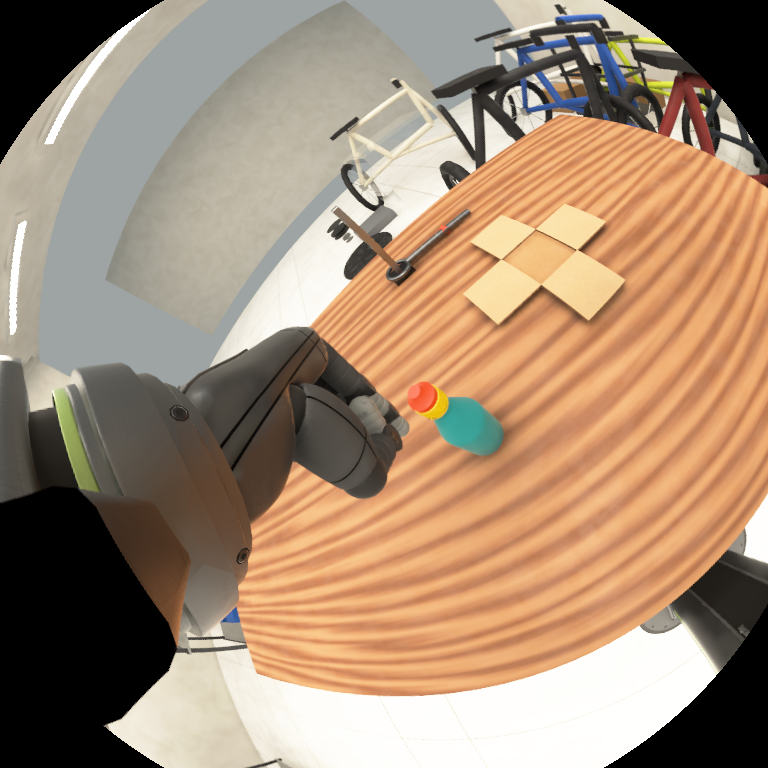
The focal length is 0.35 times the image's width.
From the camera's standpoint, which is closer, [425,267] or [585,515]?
[585,515]

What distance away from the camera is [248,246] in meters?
5.84

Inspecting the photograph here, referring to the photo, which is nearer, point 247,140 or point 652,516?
point 652,516

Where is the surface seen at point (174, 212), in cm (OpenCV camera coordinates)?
(-529.8, -433.7, 425.1)

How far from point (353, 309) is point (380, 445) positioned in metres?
0.61

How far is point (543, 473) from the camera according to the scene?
0.28 meters

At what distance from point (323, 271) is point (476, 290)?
2.87m

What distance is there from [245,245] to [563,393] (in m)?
7.71

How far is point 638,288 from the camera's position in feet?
0.81

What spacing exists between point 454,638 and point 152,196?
8.45m

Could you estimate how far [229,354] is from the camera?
4.46m

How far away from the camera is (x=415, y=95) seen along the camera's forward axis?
4.602 ft

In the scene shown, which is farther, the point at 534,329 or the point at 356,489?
the point at 534,329

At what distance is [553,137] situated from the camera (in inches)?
16.79

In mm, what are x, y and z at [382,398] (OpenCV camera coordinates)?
(-1, 8, 140)

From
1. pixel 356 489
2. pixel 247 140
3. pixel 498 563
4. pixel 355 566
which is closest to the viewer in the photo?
pixel 356 489

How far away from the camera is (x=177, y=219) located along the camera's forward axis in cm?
441.9

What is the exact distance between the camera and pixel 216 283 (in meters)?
6.14

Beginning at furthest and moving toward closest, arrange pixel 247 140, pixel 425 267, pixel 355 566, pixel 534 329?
pixel 247 140
pixel 425 267
pixel 355 566
pixel 534 329

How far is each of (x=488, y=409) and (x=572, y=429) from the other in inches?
4.85

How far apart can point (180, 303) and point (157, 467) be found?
28.692ft

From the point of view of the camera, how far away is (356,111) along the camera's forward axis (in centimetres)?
412.1

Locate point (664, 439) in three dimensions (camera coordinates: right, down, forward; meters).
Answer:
(0.328, 0.065, 0.182)
